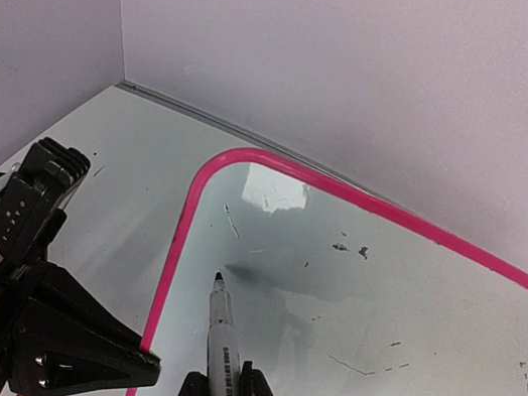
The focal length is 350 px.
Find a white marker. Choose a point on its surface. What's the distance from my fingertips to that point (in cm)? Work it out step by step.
Where the fingertips would meet: at (230, 384), depth: about 9.4 cm
White marker: at (222, 342), depth: about 10.6 cm
Ahead = object depth - fingertip depth = 10.6 - 9.4 = 1.2 cm
Right of the fingertips: about -0.3 cm
Down from the fingertips: about -0.9 cm
Total distance = sqrt(ahead^2 + right^2 + down^2) = sqrt(1.2^2 + (-0.3)^2 + (-0.9)^2) = 1.5 cm
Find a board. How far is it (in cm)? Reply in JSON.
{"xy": [391, 311], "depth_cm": 13.9}
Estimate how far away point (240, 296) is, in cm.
16.0
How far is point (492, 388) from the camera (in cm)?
12.6
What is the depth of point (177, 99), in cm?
66.3
